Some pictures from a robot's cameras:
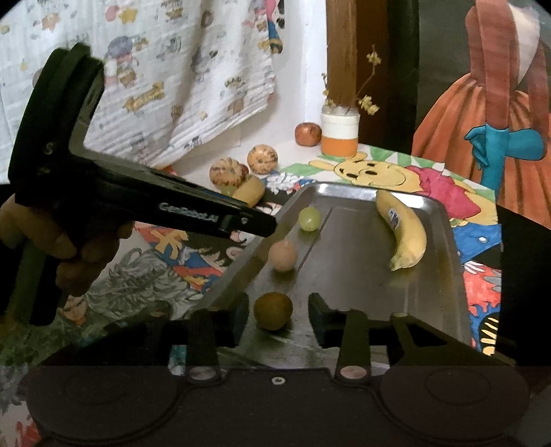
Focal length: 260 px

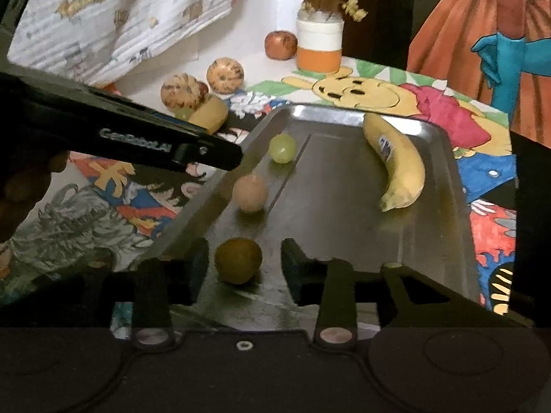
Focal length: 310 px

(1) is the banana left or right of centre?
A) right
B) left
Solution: A
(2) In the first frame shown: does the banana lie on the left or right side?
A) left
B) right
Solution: B
